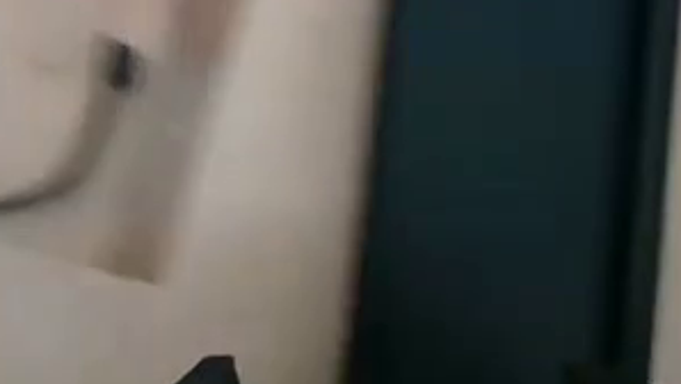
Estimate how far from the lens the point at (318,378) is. About 122 millimetres
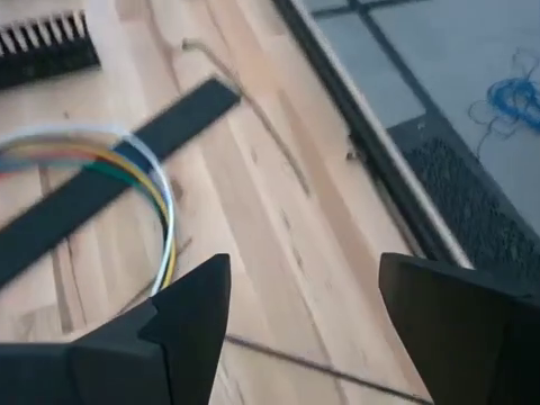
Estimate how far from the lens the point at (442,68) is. About 1772 millimetres
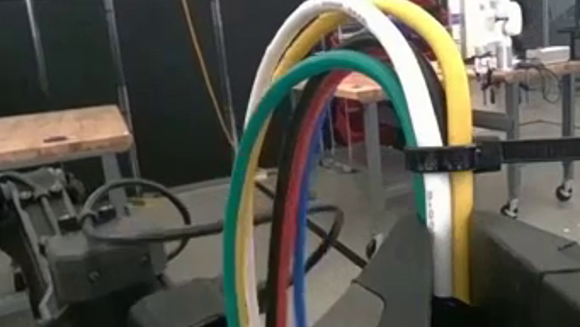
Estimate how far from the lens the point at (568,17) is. About 5413 millimetres
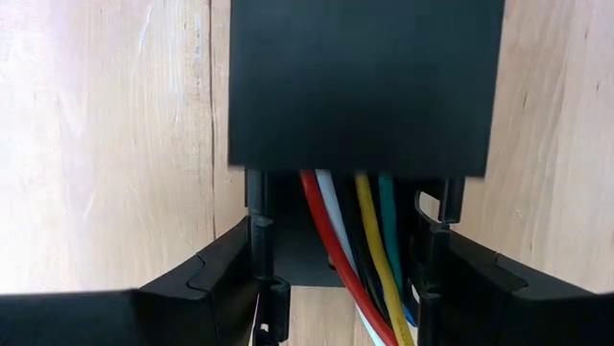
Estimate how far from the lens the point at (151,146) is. About 103 millimetres
